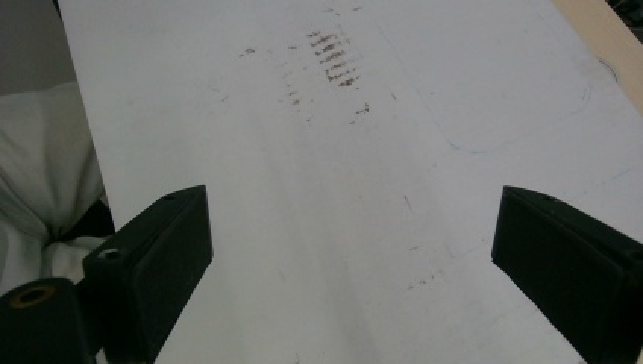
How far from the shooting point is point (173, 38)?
0.33 metres

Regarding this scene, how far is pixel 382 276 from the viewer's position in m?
0.27

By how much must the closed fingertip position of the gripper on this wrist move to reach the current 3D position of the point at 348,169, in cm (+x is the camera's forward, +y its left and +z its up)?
(18.5, -1.6, 2.1)

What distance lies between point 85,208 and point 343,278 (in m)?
0.41

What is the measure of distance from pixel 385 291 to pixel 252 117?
0.19 meters

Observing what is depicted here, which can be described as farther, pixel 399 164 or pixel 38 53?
pixel 38 53

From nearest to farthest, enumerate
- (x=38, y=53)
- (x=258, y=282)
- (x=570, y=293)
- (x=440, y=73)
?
(x=570, y=293) → (x=258, y=282) → (x=440, y=73) → (x=38, y=53)

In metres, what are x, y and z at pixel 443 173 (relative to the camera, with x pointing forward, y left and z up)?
(0.300, -0.113, 0.008)

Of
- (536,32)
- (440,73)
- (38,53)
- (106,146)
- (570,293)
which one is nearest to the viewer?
(570,293)

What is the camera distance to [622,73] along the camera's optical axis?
37.3cm

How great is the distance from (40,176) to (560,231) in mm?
535

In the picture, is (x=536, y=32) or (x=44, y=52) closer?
(x=536, y=32)

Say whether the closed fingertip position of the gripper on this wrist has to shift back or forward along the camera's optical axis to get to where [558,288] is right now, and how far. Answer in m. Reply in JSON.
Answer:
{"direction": "back", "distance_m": 0.037}

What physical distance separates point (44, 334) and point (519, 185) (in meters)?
0.34

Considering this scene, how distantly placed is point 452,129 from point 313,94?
13.8 cm

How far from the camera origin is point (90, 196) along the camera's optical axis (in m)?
0.46

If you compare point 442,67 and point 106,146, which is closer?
point 106,146

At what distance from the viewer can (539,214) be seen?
80 millimetres

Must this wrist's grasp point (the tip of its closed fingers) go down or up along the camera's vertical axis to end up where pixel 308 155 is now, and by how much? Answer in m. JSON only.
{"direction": "up", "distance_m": 0.033}

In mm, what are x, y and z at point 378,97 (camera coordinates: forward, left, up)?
(321, -57, 83)

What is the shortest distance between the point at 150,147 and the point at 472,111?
30.5 cm

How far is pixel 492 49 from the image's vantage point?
347mm

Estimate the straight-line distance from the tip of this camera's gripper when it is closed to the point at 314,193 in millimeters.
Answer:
177

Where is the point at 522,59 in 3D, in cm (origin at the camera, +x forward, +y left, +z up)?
(34.5, -21.4, 13.0)

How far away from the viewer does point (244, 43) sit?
33.3 centimetres

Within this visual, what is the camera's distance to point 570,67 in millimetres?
345

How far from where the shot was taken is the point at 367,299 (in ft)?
0.87
